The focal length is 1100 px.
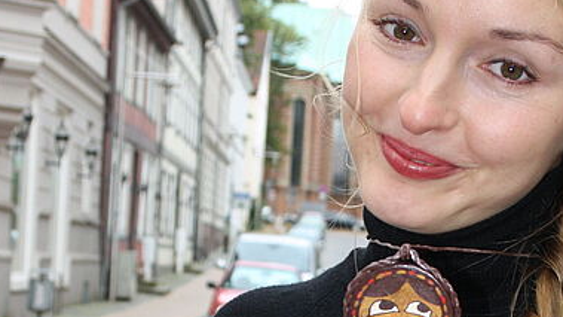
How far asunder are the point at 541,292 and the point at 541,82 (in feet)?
0.95

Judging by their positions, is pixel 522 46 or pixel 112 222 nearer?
pixel 522 46

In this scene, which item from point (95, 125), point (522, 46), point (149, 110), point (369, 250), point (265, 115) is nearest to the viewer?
point (522, 46)

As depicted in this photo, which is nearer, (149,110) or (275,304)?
(275,304)

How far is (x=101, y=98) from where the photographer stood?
23.3 metres

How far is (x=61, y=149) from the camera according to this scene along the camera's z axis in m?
18.3

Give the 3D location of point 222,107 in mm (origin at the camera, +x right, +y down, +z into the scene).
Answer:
(-2784, -2371, 52068)

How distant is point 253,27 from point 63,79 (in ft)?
154

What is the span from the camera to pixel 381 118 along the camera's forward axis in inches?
58.6

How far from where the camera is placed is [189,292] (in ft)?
88.1

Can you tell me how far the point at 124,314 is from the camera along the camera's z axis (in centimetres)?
2049

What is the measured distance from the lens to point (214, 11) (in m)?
45.6

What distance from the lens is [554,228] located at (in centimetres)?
156

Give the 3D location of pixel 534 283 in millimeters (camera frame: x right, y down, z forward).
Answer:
(357, 177, 1550)

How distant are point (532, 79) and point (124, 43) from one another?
23729mm

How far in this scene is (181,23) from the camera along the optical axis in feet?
114

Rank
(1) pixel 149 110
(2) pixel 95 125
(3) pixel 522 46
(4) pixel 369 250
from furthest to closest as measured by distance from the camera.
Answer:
(1) pixel 149 110 → (2) pixel 95 125 → (4) pixel 369 250 → (3) pixel 522 46

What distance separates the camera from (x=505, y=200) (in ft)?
4.84

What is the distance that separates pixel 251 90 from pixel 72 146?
46633 millimetres

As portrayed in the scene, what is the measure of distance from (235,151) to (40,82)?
4411cm

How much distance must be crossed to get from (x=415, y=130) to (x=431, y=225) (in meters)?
0.14

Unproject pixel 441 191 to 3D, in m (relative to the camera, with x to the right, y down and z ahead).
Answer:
(0.21, 0.04, 1.46)
